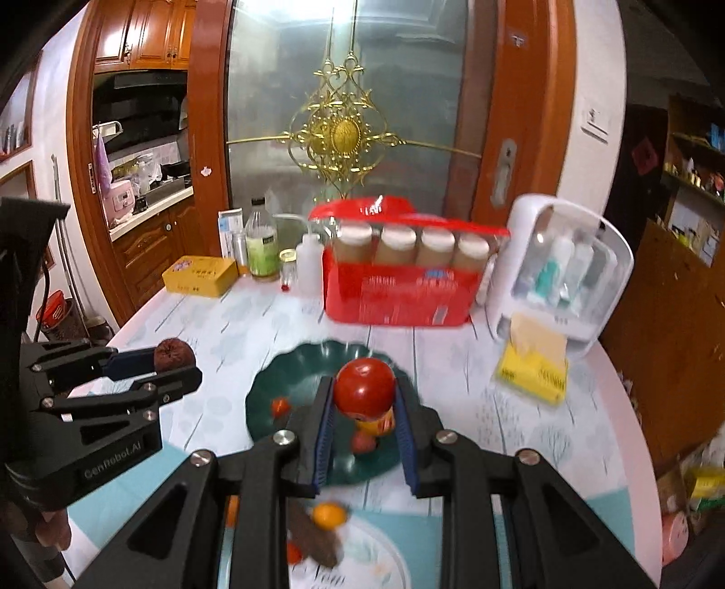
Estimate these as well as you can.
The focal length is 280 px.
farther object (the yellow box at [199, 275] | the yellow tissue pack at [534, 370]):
the yellow box
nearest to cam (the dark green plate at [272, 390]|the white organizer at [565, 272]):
the dark green plate
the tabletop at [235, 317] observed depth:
0.519 meters
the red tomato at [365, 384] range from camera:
0.103 meters
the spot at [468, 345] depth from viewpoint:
0.505 meters
